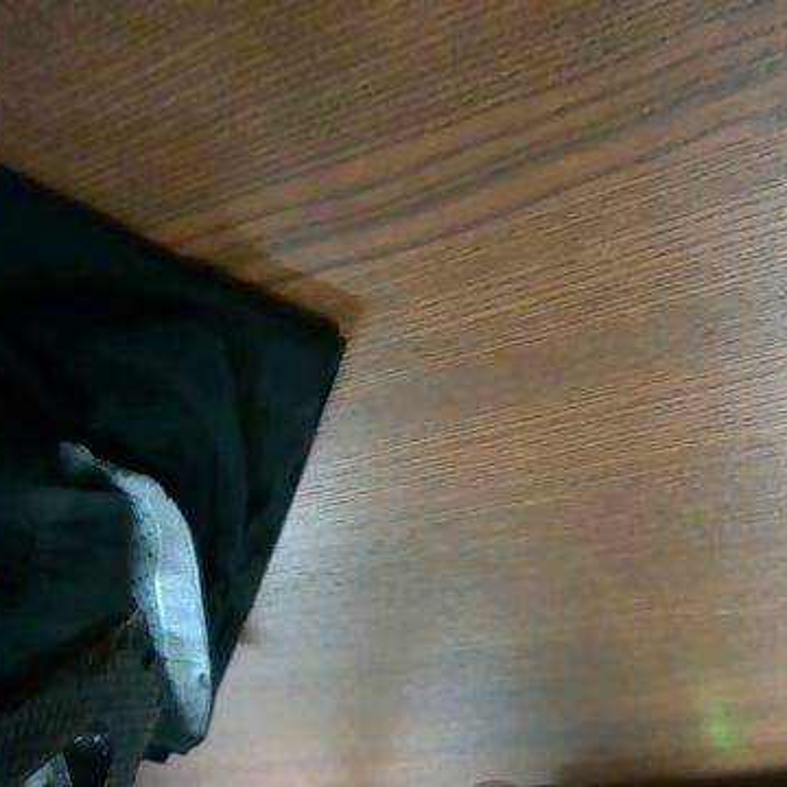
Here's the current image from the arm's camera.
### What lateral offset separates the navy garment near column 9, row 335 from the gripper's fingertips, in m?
left by 0.162 m

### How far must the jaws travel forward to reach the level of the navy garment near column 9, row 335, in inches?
around 5.9 in

